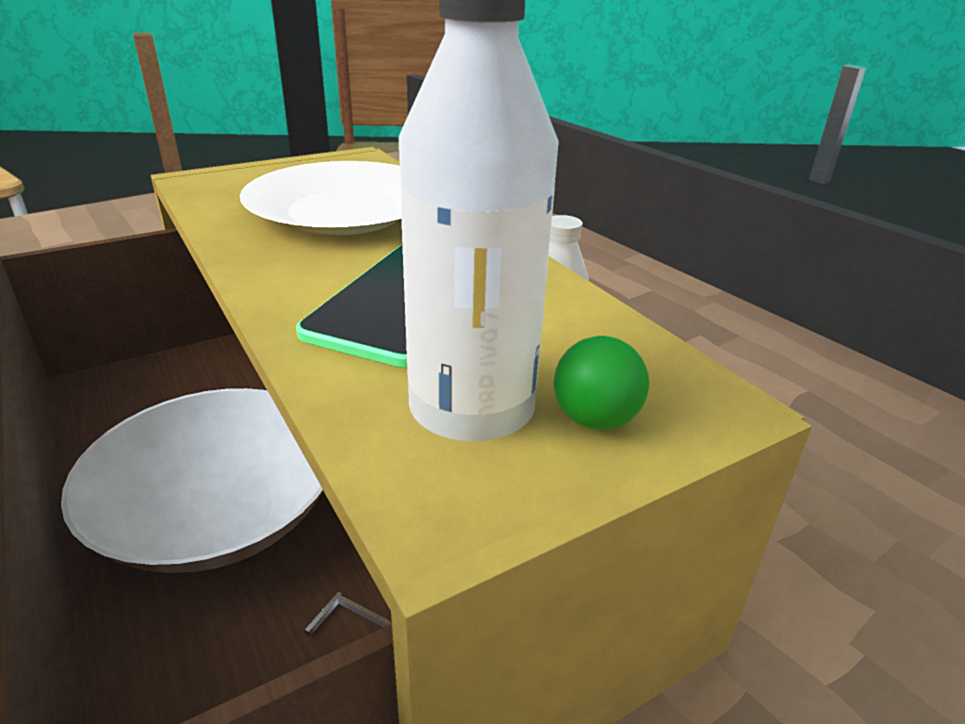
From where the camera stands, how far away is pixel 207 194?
0.559m

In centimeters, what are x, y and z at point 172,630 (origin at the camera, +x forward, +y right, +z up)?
(39.5, -18.2, -15.8)

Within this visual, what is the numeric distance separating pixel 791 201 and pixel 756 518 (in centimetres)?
49.9

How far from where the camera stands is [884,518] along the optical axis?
0.510 meters

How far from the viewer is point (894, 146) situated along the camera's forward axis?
3.942 metres

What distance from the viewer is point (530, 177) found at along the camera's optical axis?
0.797 ft

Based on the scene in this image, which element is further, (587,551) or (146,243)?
(146,243)

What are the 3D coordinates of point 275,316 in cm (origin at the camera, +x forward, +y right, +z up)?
(39.2, -12.1, 2.7)

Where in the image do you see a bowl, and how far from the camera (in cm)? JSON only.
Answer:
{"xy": [190, 484], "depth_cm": 49.1}

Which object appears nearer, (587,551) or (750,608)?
(587,551)

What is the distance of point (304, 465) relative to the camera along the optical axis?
490 millimetres

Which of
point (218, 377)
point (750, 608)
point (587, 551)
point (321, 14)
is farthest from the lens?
point (321, 14)

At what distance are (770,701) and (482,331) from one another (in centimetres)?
28.9

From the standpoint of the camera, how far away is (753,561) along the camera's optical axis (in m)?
0.364

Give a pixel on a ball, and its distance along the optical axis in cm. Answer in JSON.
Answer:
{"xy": [601, 383], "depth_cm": 28.5}

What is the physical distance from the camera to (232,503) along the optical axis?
1.562 feet

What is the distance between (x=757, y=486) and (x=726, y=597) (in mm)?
85

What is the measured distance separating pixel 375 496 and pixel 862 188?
3.663m

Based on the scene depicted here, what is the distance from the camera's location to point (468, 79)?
230 mm
